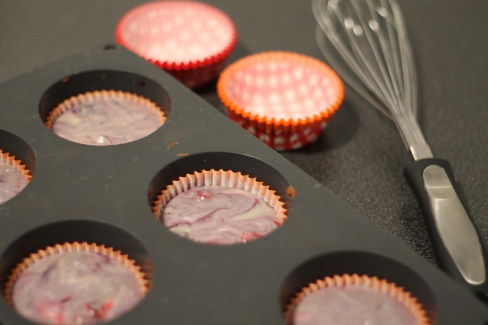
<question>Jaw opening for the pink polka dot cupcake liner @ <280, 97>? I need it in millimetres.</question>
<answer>77</answer>
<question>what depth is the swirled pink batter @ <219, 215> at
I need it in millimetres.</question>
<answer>410</answer>
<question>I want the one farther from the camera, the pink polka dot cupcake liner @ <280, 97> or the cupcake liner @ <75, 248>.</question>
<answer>pink polka dot cupcake liner</answer>
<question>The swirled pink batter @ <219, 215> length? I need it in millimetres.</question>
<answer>57</answer>
